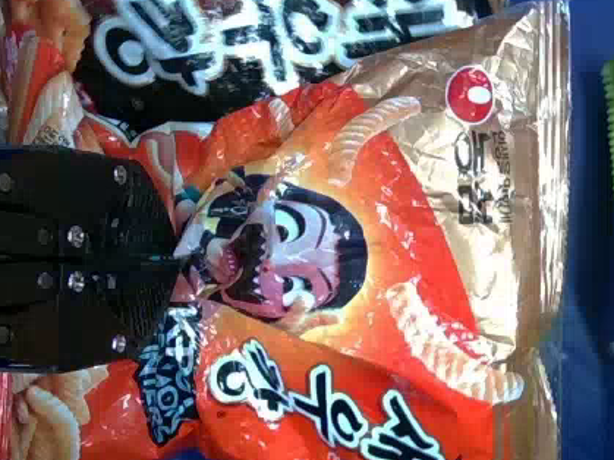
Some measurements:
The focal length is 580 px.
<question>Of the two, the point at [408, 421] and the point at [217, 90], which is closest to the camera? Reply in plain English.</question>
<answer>Of the point at [408, 421] and the point at [217, 90], the camera is closer to the point at [408, 421].</answer>
